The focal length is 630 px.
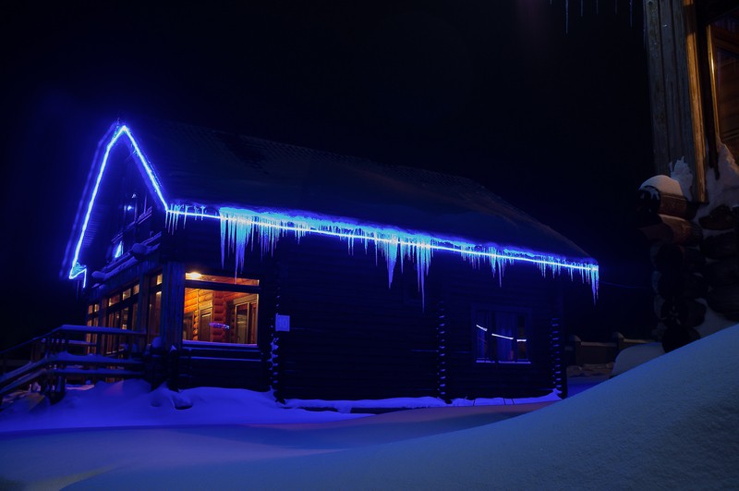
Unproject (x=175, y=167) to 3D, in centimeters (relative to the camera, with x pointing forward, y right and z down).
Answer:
(1271, -394, -157)

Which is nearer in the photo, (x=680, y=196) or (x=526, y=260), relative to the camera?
(x=680, y=196)

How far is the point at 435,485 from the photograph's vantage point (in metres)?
2.87

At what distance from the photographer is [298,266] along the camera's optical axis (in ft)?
44.1

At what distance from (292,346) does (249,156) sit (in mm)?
5287

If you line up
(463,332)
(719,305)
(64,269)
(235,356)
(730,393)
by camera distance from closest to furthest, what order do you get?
(730,393)
(719,305)
(235,356)
(463,332)
(64,269)

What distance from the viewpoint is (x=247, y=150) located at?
53.3 ft

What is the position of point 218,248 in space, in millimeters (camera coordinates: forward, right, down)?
(12617, -3036, 56)

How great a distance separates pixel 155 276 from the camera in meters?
13.7

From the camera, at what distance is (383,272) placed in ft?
47.4

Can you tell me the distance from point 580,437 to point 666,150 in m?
5.20

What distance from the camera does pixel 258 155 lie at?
1608 centimetres

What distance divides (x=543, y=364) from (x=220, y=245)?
29.4 feet

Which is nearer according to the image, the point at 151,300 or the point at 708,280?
the point at 708,280

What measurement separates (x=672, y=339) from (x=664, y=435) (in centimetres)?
447

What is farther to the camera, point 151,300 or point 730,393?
point 151,300

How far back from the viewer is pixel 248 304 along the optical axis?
18438 millimetres

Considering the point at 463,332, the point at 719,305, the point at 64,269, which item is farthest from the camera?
the point at 64,269

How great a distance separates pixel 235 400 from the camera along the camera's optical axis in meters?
11.8

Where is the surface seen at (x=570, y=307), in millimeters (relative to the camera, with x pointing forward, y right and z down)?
(41156, 13176, 4059)

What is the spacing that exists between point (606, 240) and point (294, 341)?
33.6 meters

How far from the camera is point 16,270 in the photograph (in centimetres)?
4616

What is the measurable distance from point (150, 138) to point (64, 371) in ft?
17.9
